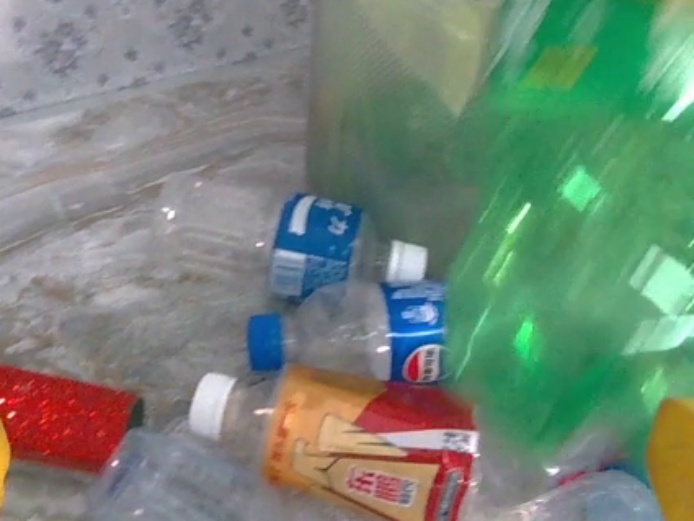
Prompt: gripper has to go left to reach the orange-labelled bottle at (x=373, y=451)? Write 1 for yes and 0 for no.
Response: 0

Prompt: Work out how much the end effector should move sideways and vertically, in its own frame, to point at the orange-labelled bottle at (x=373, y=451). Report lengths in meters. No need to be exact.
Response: right: 0.02 m and down: 0.14 m

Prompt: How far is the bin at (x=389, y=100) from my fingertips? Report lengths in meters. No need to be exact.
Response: ~0.26 m

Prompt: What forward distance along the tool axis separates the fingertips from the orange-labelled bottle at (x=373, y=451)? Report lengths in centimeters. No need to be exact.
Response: ~13 cm

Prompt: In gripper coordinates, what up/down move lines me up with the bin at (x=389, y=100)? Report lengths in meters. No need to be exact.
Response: down: 0.03 m

